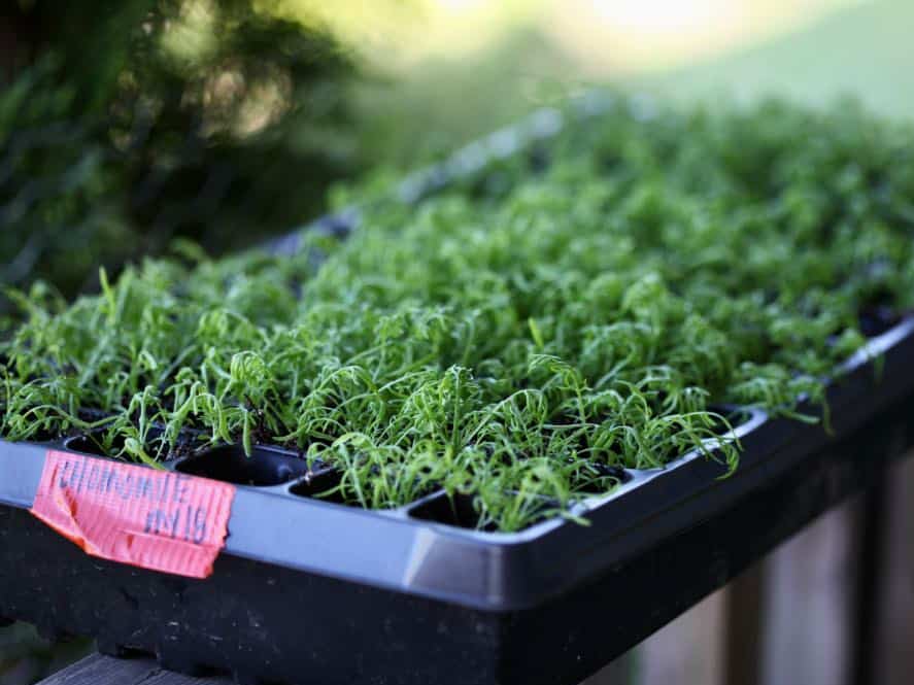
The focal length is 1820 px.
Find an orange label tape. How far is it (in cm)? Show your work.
Pixel: (134, 512)
Endpoints: (37, 486), (225, 535)
Span in the image = √((225 - 37)² + (535 - 486)²) = 194 px
Physical span ≈ 6.5 cm
Distance from the camera = focal length · physical span / span in the image = 1820 · 6.5 / 194 = 61.0 cm
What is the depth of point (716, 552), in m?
0.672
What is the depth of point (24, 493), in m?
0.628
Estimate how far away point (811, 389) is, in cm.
72.2
